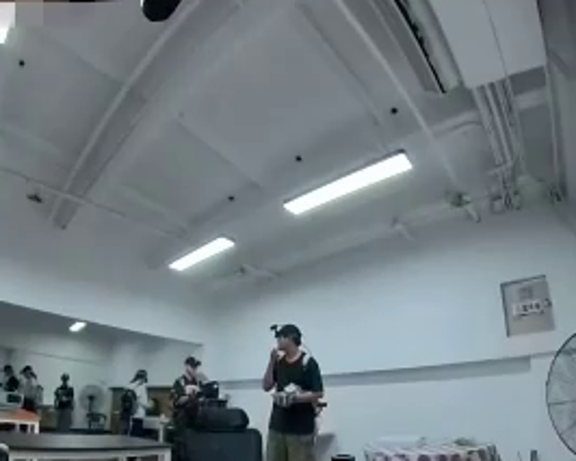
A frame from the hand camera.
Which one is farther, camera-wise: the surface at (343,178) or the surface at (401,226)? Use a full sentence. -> Between the surface at (343,178) and the surface at (401,226), the greater distance from the camera belongs to the surface at (401,226).
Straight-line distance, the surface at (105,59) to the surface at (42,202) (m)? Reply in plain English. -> Straight-line distance, the surface at (105,59) to the surface at (42,202): 2.67 m.
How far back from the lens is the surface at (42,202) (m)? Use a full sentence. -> The distance from the camera to the surface at (42,202) is 4.17 m.
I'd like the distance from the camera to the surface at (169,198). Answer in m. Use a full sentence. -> The camera's distance to the surface at (169,198) comes out to 4.10 m.
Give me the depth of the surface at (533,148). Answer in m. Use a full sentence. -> The depth of the surface at (533,148) is 2.49 m.
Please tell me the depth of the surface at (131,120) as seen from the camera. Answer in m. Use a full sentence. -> The camera's distance to the surface at (131,120) comes out to 3.04 m.
